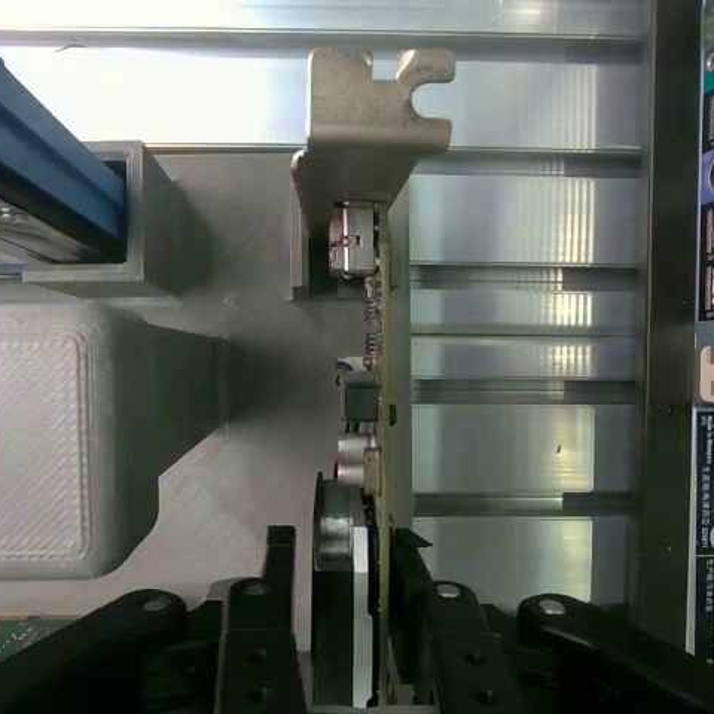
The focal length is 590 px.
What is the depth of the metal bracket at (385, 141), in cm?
8.0
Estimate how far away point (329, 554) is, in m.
0.12
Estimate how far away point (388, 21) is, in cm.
20.2
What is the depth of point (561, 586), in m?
0.21
